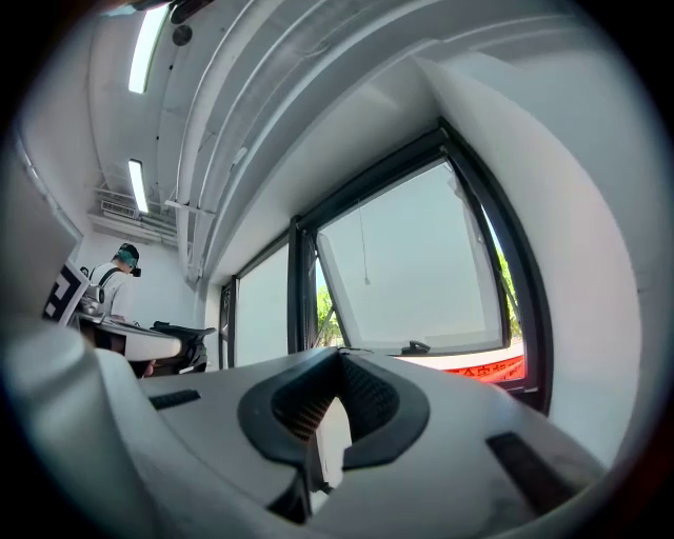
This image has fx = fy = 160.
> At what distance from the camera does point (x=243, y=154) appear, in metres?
0.879 m.
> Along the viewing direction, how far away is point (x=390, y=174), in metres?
0.565 m.
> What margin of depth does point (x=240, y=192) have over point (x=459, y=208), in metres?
0.443 m.
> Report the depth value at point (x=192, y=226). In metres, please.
1.575 m.
